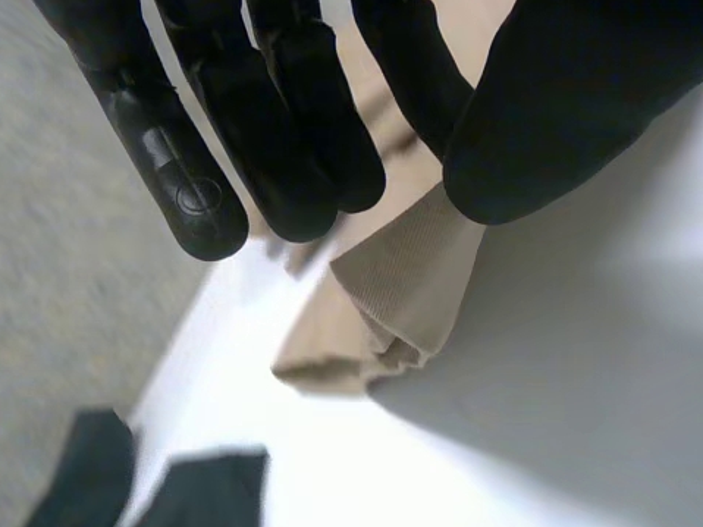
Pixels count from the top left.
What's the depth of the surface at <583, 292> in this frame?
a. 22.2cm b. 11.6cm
a.
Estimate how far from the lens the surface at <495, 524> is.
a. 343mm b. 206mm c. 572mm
b.
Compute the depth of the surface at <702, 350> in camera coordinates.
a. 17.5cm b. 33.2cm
a.
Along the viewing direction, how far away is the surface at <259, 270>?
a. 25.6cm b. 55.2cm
b.
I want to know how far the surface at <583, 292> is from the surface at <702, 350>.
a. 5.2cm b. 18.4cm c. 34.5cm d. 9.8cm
a.
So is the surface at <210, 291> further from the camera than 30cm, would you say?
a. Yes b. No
a.
